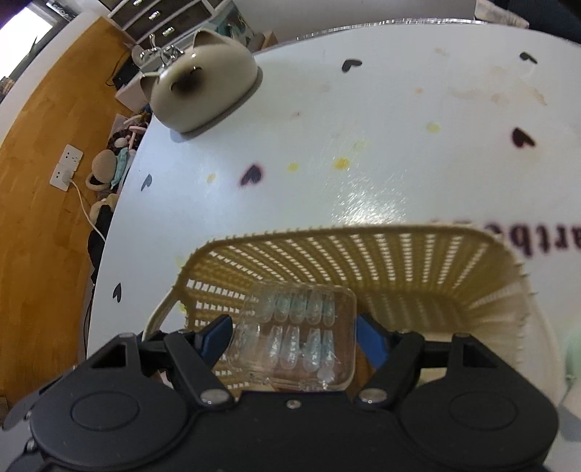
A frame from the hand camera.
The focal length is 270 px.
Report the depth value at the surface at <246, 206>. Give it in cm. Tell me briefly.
In camera coordinates, the surface at <246, 206> has a depth of 28.0 centimeters.
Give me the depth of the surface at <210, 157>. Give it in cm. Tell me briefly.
Along the camera's viewing axis, the surface at <210, 157> is 33.2 centimeters out.
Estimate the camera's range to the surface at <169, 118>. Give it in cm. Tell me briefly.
In this image, the depth of the surface at <169, 118> is roughly 33.8 centimeters.
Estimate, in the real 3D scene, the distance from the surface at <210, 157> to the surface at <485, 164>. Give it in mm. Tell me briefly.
Going straight from the surface at <210, 157> to the surface at <485, 164> covers 322 millimeters.
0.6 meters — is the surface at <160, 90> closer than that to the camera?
yes
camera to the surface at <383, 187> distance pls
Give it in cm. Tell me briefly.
The surface at <383, 187> appears at a camera distance of 22.4 centimeters.
